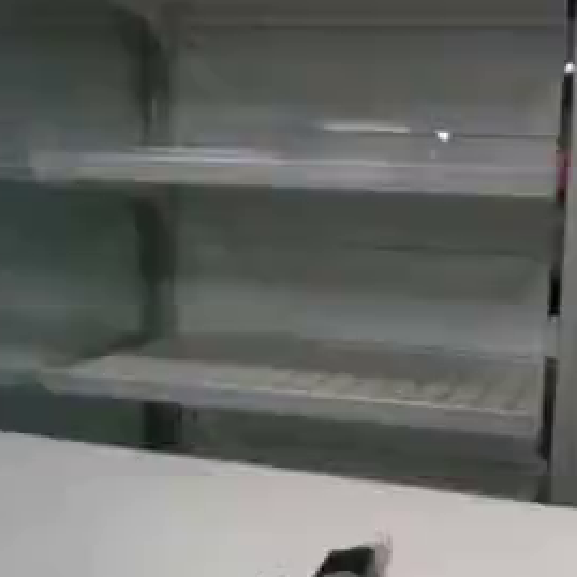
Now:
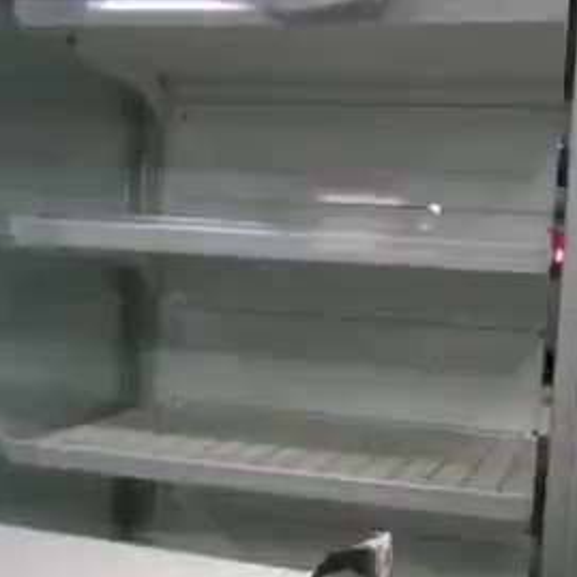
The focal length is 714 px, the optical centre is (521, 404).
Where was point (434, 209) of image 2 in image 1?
[442, 136]
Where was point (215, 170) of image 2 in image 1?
[224, 99]
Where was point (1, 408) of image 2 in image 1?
[34, 339]
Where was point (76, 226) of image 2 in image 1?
[94, 159]
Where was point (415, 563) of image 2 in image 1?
[431, 481]
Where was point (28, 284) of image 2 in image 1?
[51, 217]
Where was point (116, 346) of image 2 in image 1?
[137, 277]
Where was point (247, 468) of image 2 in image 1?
[270, 392]
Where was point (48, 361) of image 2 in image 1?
[74, 293]
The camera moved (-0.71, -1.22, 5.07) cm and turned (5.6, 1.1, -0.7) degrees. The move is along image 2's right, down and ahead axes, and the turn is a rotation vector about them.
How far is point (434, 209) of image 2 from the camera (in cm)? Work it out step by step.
Same point in image 1: (442, 136)
Lens distortion: small
With the camera's turn undone = (442, 136) rotated by (-5.6, -1.1, 0.7) degrees = (434, 212)
Disparity in y = 212 - 209 = 3 px, too small to triangulate
Depth: about 141.7 cm
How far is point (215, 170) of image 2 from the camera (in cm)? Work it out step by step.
Same point in image 1: (224, 99)
Lens distortion: small
With the camera's turn undone = (224, 99) rotated by (-5.6, -1.1, 0.7) degrees = (222, 173)
Disparity in x = 222 - 215 = 7 px, too small to triangulate
Depth: about 146.5 cm
